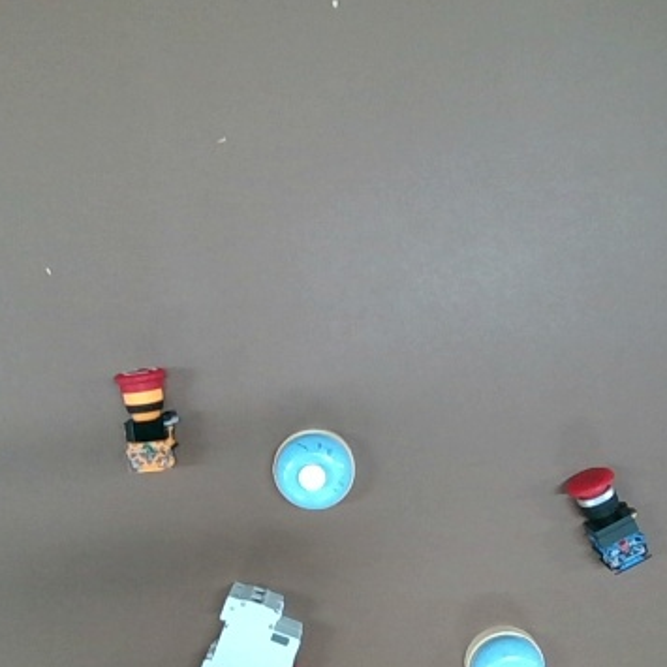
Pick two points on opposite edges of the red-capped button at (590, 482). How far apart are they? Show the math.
Actual span: about 3.6 cm
Edges: (566, 491), (612, 476)
Apparent span = sqrt((612 - 566)^2 + (491 - 476)^2) = 48 px
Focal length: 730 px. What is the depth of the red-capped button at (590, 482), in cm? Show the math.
Distance = focal length * actual span / apparent span = 730 * 3.6 / 48 = 54.8 cm
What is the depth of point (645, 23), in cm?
52.8
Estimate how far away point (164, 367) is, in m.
0.572
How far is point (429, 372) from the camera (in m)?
0.571
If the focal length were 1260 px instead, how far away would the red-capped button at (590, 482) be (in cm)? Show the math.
Distance = focal length * actual span / apparent span = 1260 * 3.6 / 48 = 94.5 cm
